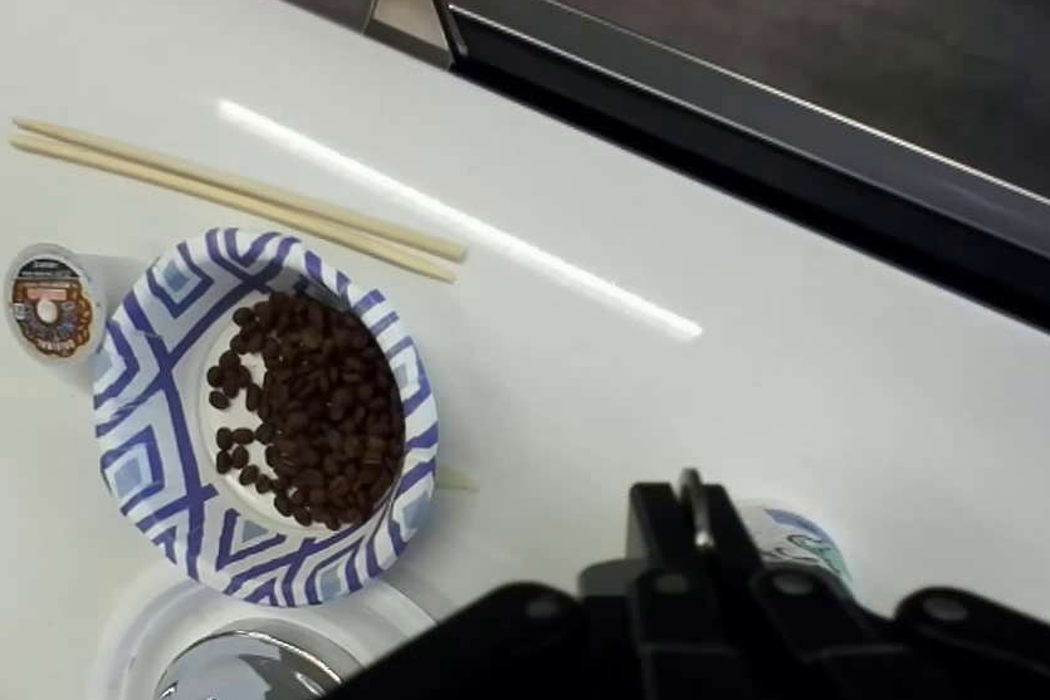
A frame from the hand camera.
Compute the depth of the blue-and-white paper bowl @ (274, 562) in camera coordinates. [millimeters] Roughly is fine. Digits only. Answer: 388
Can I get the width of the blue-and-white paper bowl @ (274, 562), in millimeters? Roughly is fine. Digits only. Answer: 149
